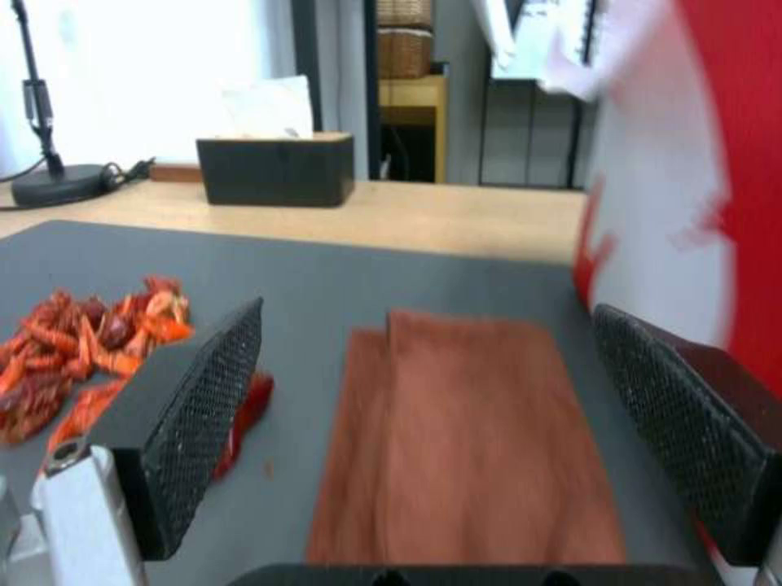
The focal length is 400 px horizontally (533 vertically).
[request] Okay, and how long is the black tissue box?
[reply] The real-world length of the black tissue box comes to approximately 23.6 centimetres.
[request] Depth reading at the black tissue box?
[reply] Relative to the camera, the black tissue box sits at a depth of 60.4 centimetres.
